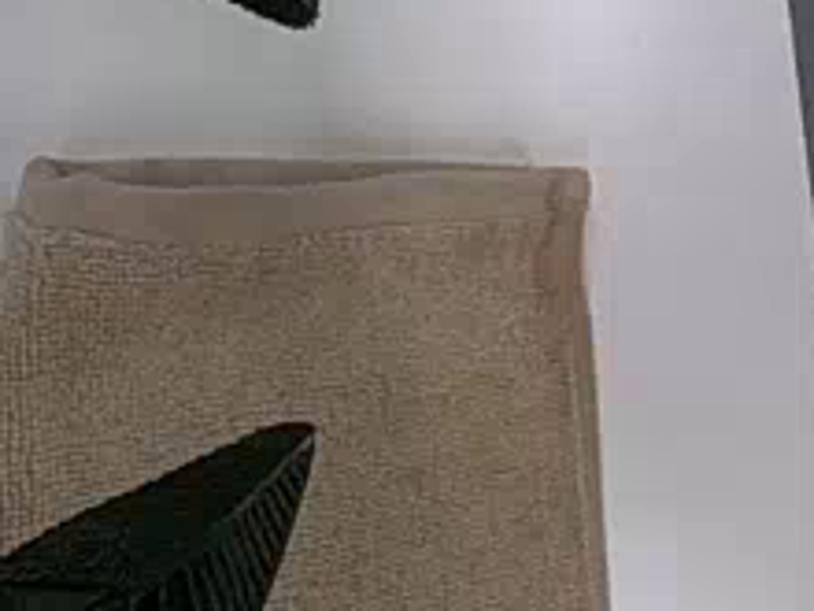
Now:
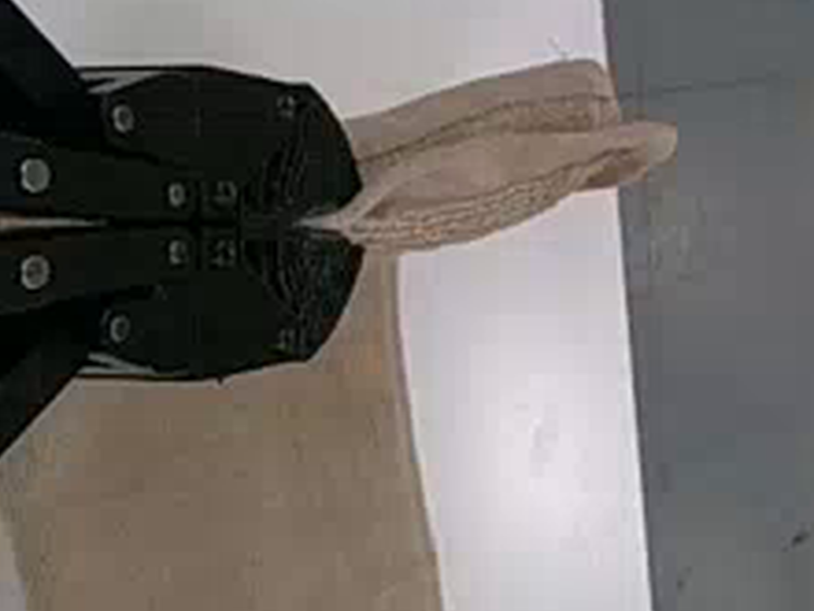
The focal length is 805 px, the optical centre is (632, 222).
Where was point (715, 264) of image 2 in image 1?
out of view
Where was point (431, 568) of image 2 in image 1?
out of view
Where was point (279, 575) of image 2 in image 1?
out of view
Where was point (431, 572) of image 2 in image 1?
out of view
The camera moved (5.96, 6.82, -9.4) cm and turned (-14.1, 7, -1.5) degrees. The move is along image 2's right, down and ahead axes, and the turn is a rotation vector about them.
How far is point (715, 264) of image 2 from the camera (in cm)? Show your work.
Match in image 1: out of view, so can't triangulate
Depth by eye ≈ 178.5 cm
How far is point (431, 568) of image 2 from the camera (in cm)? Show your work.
Match in image 1: out of view, so can't triangulate
Depth by eye ≈ 42.9 cm
